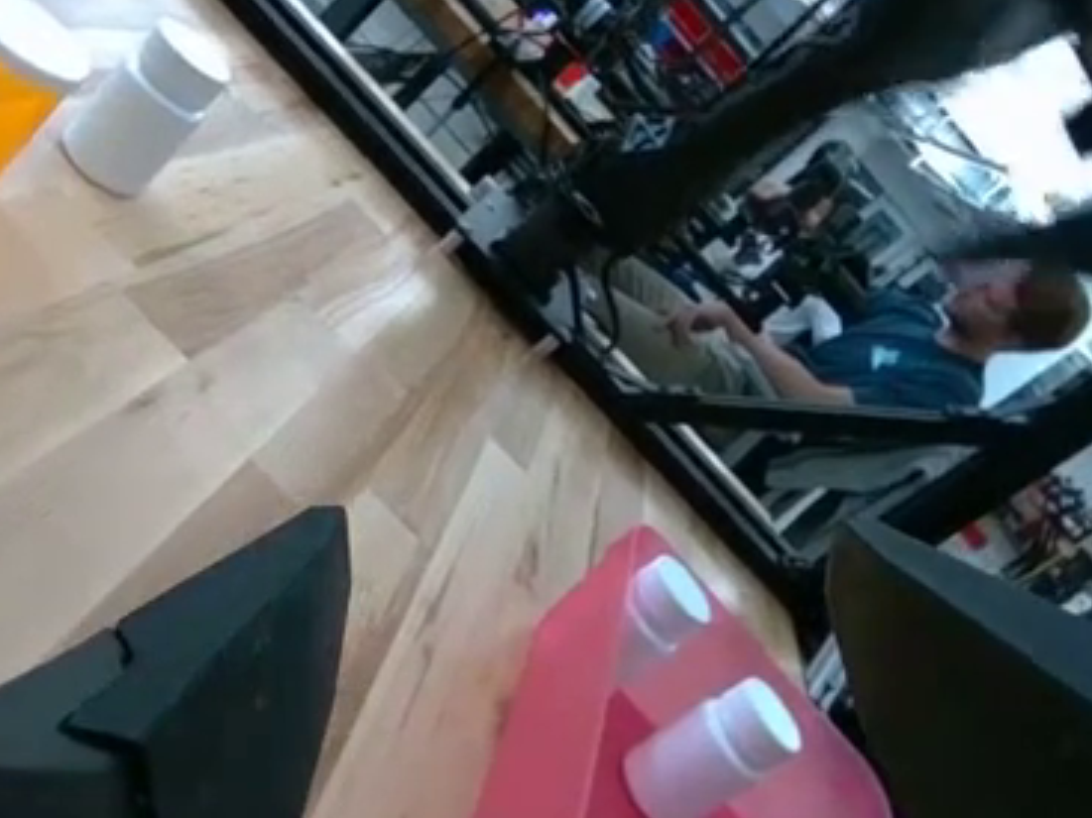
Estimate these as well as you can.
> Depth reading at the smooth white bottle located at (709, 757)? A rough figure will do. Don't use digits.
Four hundred five millimetres.
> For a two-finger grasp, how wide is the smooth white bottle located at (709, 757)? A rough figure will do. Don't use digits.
Forty millimetres.
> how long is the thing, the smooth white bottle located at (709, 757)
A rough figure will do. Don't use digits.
Seventy-eight millimetres.
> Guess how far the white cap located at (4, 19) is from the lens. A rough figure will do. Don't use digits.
Three hundred ten millimetres.
